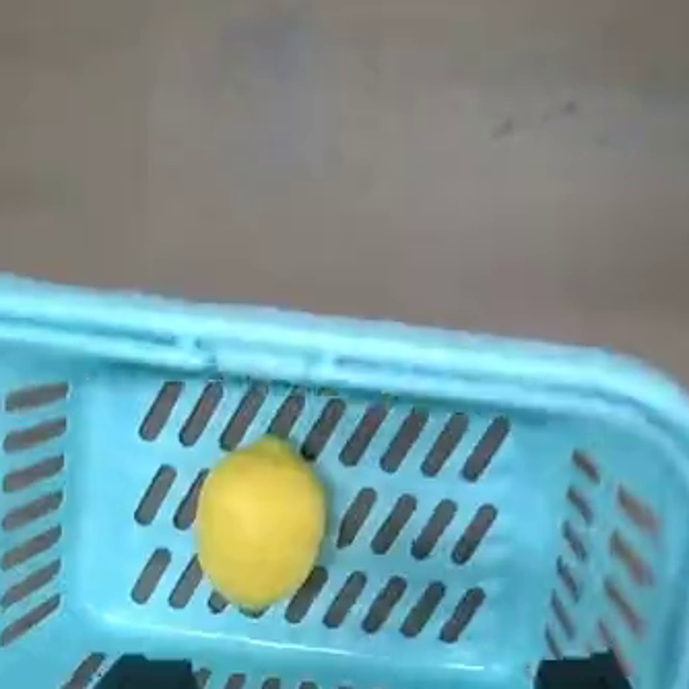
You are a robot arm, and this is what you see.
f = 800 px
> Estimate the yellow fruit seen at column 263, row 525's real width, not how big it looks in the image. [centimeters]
roughly 7.0 cm
